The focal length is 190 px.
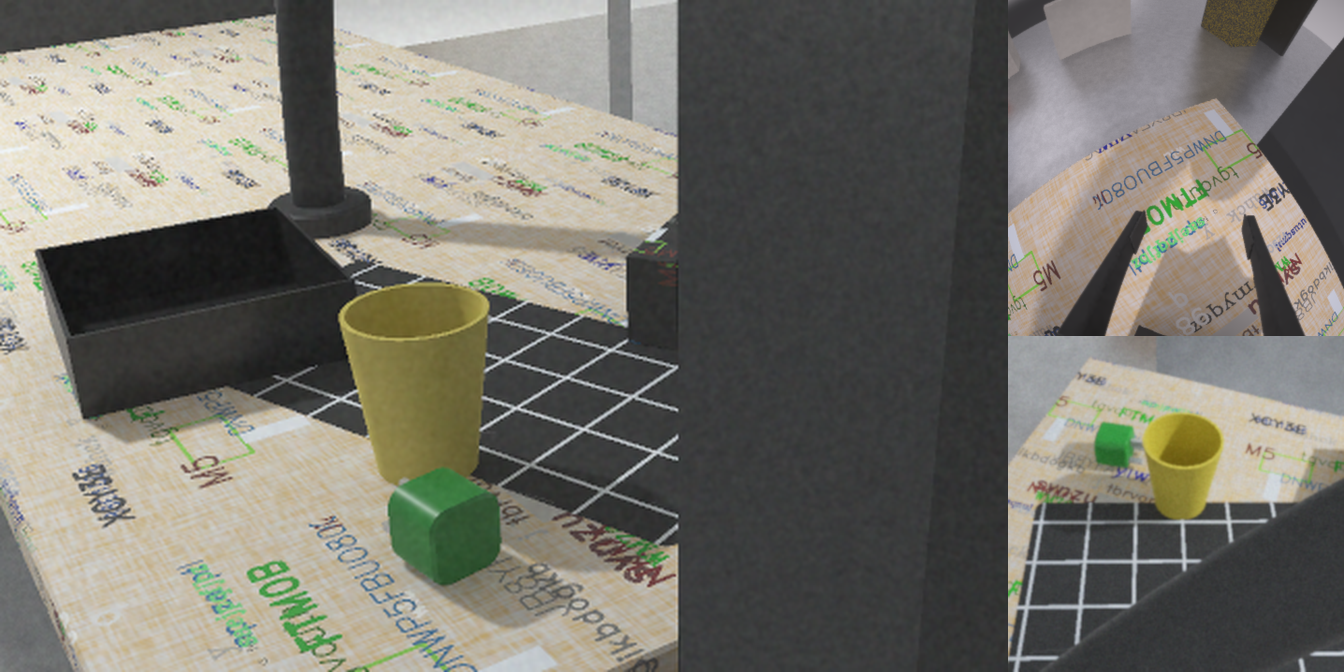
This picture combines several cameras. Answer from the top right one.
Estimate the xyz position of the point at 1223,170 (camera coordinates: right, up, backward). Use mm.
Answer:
(49, -2, -190)

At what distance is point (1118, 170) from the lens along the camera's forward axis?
7.25 inches

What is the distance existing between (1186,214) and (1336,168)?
0.450 m

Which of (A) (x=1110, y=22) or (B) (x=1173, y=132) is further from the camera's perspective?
(A) (x=1110, y=22)

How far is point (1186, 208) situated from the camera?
0.171 metres

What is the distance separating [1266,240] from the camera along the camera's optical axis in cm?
16.0

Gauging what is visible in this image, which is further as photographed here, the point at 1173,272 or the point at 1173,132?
the point at 1173,132

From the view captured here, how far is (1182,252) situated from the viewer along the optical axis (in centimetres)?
15.3

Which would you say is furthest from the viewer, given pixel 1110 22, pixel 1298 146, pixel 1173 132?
pixel 1110 22

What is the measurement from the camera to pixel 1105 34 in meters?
1.438

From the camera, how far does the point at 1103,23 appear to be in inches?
52.16

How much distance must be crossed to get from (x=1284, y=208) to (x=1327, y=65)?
36.6cm

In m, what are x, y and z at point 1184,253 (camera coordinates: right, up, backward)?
(0.006, -0.075, -0.153)

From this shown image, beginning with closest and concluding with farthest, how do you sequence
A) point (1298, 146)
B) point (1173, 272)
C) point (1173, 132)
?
point (1173, 272)
point (1173, 132)
point (1298, 146)

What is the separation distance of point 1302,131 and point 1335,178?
0.523 ft

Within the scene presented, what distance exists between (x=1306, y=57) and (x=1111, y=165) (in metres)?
2.801

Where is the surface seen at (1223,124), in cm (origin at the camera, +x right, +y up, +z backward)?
(5.5, 5.4, -21.7)

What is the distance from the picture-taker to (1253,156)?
0.201 metres

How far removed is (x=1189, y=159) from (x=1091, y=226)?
116 millimetres

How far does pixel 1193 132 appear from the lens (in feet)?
0.684

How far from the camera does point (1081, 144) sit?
39.09 inches

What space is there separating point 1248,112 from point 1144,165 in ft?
3.816
